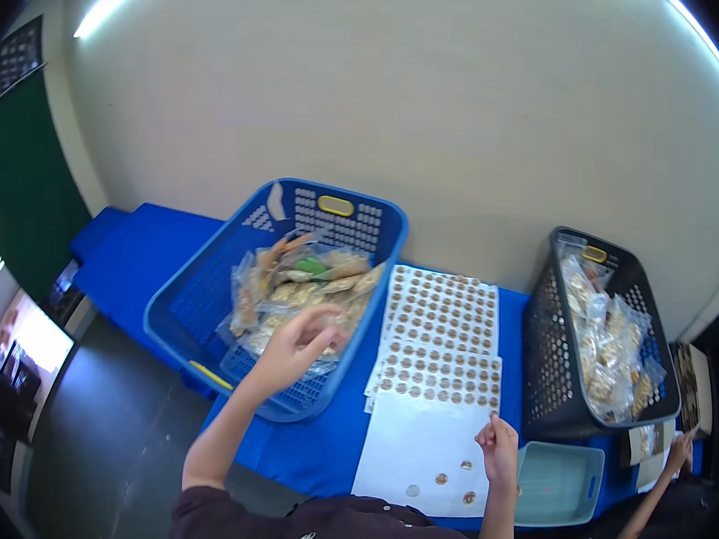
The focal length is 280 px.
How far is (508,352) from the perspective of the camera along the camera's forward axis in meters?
0.74

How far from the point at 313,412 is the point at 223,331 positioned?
0.46m

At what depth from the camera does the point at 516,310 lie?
88.3 cm

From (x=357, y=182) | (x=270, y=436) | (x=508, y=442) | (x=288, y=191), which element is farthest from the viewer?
(x=357, y=182)

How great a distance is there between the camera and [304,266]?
79.2 centimetres

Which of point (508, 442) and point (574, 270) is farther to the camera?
point (574, 270)

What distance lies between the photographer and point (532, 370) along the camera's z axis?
1.958 feet

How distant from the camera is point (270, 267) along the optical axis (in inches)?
30.16

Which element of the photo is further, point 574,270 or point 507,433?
point 574,270

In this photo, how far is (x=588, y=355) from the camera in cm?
46.0

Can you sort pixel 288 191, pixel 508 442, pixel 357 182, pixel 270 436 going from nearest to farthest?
pixel 508 442
pixel 270 436
pixel 288 191
pixel 357 182

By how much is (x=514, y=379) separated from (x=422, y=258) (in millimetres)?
507

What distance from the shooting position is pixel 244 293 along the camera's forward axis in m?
0.71

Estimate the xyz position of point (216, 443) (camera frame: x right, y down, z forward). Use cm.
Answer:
(-19.2, 23.3, 27.8)

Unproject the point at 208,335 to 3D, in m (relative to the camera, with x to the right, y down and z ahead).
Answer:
(-0.404, 0.175, 0.643)

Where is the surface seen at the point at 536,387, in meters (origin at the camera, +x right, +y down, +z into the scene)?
(0.450, 0.296, 0.546)

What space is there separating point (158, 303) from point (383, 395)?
23.34 inches

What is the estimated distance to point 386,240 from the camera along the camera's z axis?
2.344 ft

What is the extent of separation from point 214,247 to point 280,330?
1.482ft

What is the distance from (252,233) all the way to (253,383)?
565 mm

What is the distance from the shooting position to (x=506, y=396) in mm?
641

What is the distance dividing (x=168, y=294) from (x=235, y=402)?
388 millimetres
